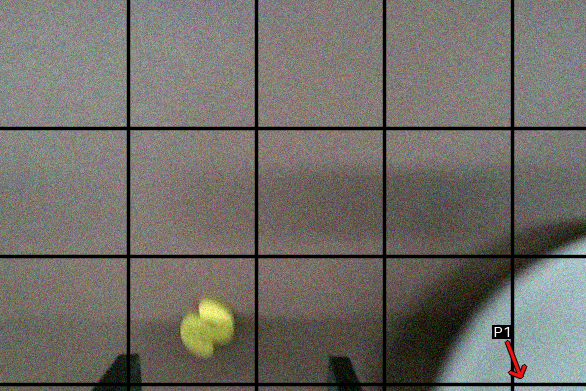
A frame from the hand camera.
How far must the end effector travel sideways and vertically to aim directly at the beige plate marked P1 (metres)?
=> 0.130 to the right, 0.022 down
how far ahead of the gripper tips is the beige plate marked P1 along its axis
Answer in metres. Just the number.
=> 0.042
